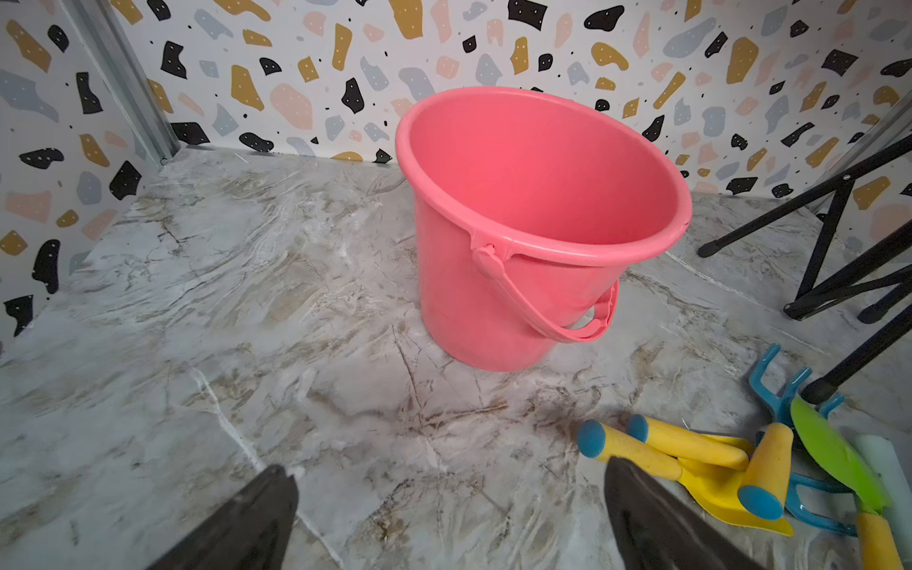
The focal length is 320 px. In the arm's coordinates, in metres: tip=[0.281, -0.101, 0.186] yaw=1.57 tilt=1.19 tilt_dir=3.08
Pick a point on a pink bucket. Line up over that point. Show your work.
Pink bucket: at (470, 296)
Spot straight below the gripper: (410, 546)
Gap right in the picture ~ 0.024 m
Gap up in the picture ~ 0.126 m
Picture right, in the arm's axes = (cos(yaw), sin(yaw)) = (cos(1.57), sin(1.57)) = (0.001, 1.000)
Picture up, in the arm's axes = (-sin(yaw), cos(yaw)) = (-1.000, 0.001)
Move = gap right * picture right + gap up * picture up = 0.024 * (0.001, 1.000) + 0.126 * (-1.000, 0.001) = (-0.126, 0.024) m
Goal = tip + move = (0.281, -0.101) + (-0.126, 0.024) = (0.155, -0.077) m
Distance to move = sqrt((-0.126)**2 + 0.024**2) = 0.128 m
Already lined up (within 0.02 m)? 0.128 >= 0.02, so no
